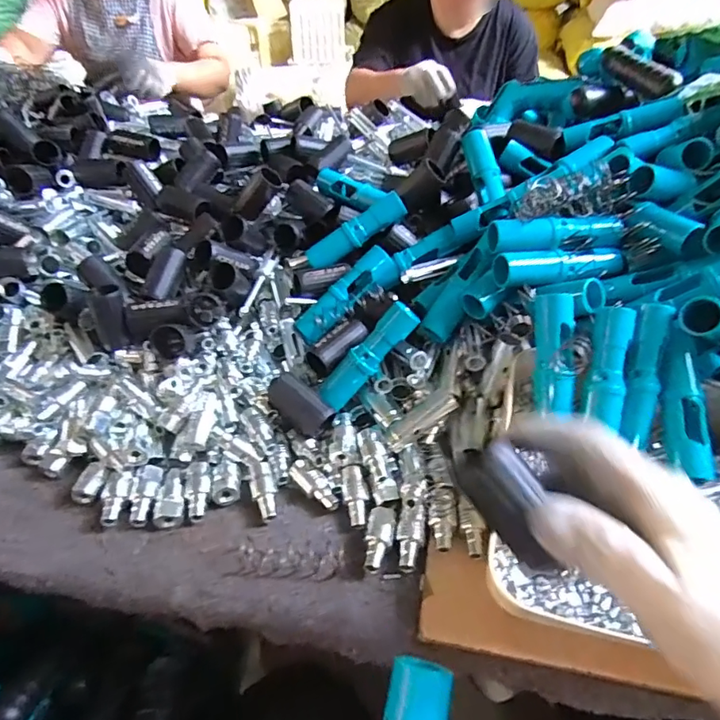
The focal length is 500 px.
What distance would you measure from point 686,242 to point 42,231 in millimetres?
672

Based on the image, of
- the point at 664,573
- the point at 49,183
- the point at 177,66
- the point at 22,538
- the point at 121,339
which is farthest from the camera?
the point at 177,66

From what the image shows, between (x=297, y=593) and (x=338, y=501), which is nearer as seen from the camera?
(x=297, y=593)

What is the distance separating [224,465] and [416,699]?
26.8cm

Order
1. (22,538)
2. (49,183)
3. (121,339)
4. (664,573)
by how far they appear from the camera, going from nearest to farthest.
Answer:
1. (664,573)
2. (22,538)
3. (121,339)
4. (49,183)

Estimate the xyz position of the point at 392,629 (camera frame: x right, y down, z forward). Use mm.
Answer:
(23, 189, 351)

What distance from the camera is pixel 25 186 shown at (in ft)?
1.956

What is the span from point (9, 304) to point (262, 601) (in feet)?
1.517

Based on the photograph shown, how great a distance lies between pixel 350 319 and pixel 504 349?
0.157 metres

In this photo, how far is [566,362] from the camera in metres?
0.400

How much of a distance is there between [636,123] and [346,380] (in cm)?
42.5

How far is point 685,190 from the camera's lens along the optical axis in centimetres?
46.4

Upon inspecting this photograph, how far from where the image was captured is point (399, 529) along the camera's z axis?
0.400 meters

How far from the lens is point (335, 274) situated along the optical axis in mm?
543

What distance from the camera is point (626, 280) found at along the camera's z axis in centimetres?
44.5

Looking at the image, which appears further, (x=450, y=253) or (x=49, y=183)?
(x=49, y=183)

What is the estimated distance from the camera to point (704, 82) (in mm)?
527

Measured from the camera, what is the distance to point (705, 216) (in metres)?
0.446

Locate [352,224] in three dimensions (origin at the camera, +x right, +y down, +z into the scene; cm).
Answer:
(-0.8, -14.8, 55.0)

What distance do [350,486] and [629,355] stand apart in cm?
24.9

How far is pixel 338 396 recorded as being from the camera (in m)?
0.485

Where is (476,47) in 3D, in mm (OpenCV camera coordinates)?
(306, -817, 1308)
